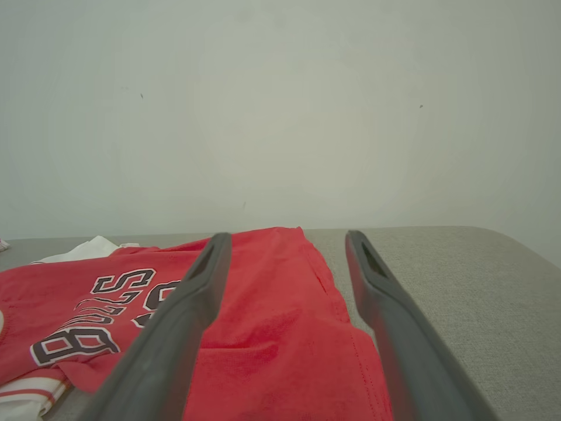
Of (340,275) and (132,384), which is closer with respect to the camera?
(132,384)

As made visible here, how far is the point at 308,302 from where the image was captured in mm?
270

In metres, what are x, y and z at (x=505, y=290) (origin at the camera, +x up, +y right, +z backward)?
(-0.091, 0.260, -0.301)

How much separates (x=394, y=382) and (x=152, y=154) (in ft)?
2.255

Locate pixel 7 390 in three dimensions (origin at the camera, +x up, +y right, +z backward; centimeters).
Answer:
(-13.9, -21.3, -21.1)

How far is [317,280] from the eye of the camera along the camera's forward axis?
0.323 m

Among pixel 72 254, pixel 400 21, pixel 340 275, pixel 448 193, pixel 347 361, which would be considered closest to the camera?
pixel 347 361

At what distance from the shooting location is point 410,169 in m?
0.612

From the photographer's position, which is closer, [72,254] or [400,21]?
[72,254]

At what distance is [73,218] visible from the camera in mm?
721

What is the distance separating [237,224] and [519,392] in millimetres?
584

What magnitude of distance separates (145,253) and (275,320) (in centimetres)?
20.6

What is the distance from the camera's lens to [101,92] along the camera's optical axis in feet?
2.065

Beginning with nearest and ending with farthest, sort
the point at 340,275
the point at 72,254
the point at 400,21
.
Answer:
the point at 340,275, the point at 72,254, the point at 400,21

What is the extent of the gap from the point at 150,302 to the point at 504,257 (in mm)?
462

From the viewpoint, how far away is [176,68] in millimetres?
602

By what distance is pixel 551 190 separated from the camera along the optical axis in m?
0.588

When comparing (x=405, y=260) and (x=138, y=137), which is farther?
(x=138, y=137)

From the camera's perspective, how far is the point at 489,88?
55.1 centimetres

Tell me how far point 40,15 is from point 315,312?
786 mm

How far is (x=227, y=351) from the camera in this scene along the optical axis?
0.228m

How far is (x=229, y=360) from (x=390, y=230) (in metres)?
0.368

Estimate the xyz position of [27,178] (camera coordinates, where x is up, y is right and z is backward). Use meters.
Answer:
(0.076, -0.600, -0.701)
